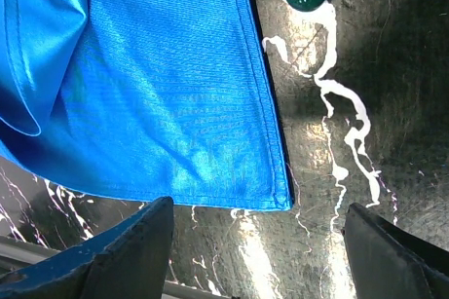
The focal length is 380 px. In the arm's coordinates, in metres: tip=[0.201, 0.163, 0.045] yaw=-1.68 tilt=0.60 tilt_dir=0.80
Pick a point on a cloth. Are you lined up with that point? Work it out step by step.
Cloth: at (104, 59)
Where the gripper would land if lowered vertically: (291, 169)
Error right in the image ≈ -0.104 m
Error up in the image ≈ 0.041 m
Image right, in the arm's axes = (cos(yaw), sin(yaw)) = (cos(-1.68), sin(-1.68)) = (-0.109, -0.994)
Image up, in the arm's axes = (-sin(yaw), cos(yaw)) = (0.994, -0.109)
Move = error right × image right + error up × image up = -0.104 × (-0.109, -0.994) + 0.041 × (0.994, -0.109) = (0.052, 0.099) m
Target = tip + move = (0.201, 0.163) + (0.052, 0.099) = (0.253, 0.262) m
Distance to move = √(0.052² + 0.099²) = 0.112 m
Lined up (within 0.02 m)? 0.112 ≥ 0.02, so no
